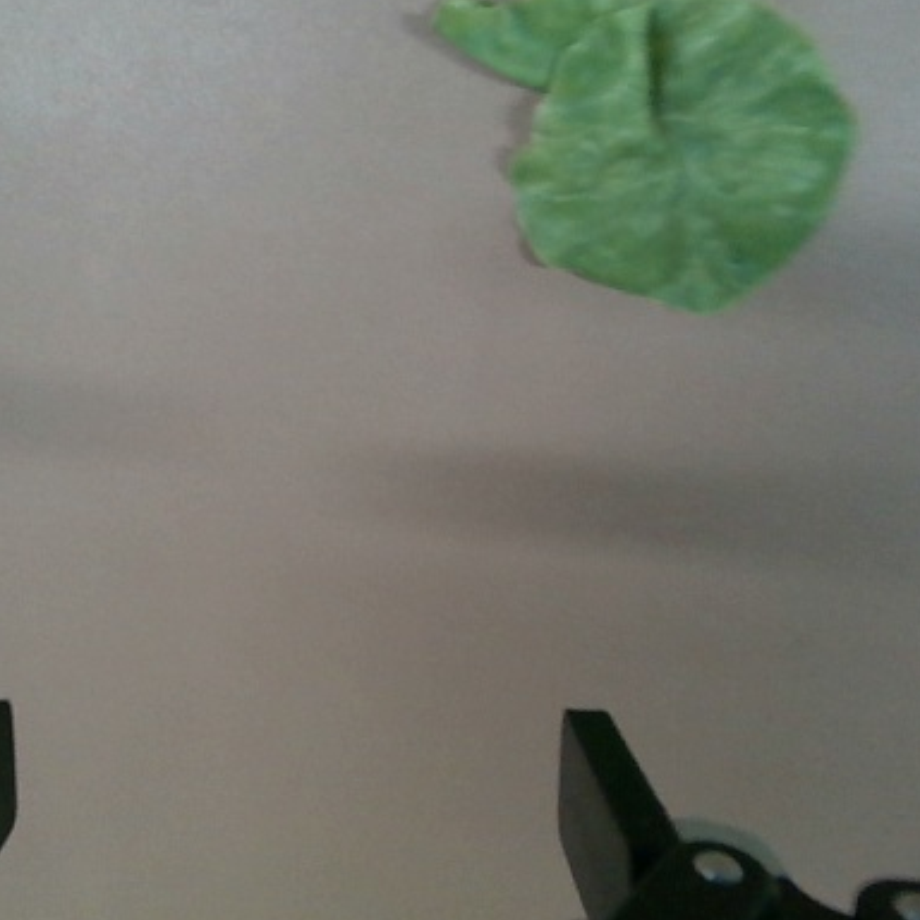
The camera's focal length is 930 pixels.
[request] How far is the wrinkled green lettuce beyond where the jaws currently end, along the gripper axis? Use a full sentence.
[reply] Only counting the approach direction, the wrinkled green lettuce is forward of the fingertip plane by 16.8 centimeters.
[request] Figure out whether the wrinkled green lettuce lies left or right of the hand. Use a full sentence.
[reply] To line up with the wrinkled green lettuce, the gripper must shift right.
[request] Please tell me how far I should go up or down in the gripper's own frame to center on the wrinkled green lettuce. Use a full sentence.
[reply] The gripper's vertical error to the wrinkled green lettuce, expressed in its own frame, is 13.0 centimeters up.
